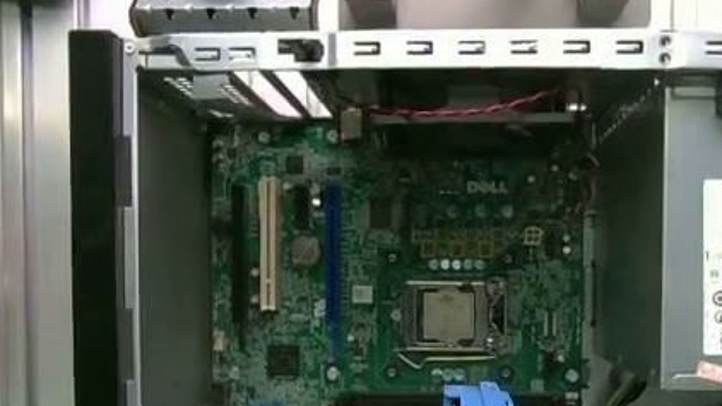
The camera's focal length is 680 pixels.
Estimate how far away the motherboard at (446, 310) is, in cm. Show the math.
Physical size: about 24.2 cm
Opposite edges: (214, 307), (582, 312)
Size in the image = sqrt((582 - 214)^2 + (312 - 307)^2) = 368 px
Depth = focal length * physical size / size in the image = 680 * 24.2 / 368 = 44.7 cm
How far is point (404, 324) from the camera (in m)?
0.441
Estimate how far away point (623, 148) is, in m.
0.369
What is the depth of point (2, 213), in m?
0.465
